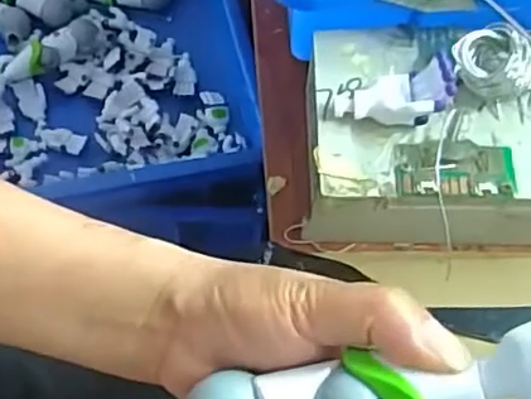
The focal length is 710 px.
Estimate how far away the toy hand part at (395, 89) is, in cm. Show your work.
Opposite edges: (335, 117), (454, 68)
Physical size ≈ 5.7 cm
Apparent size = √((454 − 335)² + (117 − 68)²) = 129 px
Depth = focal length × physical size ÷ apparent size = 710 × 5.7 ÷ 129 = 31.4 cm
